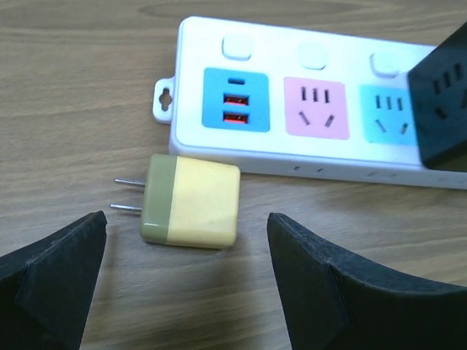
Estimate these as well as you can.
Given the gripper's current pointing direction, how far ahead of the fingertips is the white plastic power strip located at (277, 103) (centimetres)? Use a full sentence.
For the fingertips to be even with the white plastic power strip located at (277, 103), the arm must advance 5.5 centimetres.
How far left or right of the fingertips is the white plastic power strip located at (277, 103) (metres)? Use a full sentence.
The left/right gap between the gripper fingers and the white plastic power strip located at (277, 103) measures 0.046 metres to the right.
